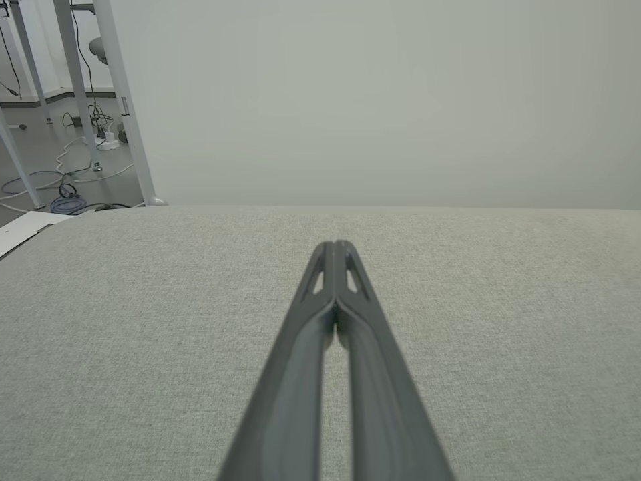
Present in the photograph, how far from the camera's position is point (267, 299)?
30.2cm

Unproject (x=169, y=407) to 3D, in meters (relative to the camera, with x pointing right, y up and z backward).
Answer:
(-0.103, -0.113, -0.222)

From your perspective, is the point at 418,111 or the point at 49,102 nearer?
the point at 418,111

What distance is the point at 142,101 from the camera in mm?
611

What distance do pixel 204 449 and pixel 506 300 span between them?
27.8 cm

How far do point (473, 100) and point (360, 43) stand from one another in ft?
0.804

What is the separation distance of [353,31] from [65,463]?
0.651m

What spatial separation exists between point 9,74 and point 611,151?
136.06 inches

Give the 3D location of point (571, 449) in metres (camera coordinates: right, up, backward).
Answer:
(0.161, -0.135, -0.205)

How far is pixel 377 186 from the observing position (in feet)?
2.376

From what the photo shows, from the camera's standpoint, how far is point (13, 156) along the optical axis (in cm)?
108.1

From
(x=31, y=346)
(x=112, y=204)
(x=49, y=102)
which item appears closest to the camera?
(x=31, y=346)

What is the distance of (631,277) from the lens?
345mm

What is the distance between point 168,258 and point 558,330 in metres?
0.382

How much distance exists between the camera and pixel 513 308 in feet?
0.984

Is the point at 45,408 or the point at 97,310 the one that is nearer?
the point at 45,408

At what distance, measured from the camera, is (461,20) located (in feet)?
1.772

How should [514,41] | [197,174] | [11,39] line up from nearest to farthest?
[514,41] → [197,174] → [11,39]

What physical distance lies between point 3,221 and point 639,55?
5.995ft

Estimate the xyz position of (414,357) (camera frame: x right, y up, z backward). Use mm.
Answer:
(74, -91, -256)

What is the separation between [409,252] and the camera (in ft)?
1.208

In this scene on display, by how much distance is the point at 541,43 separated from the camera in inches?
22.03
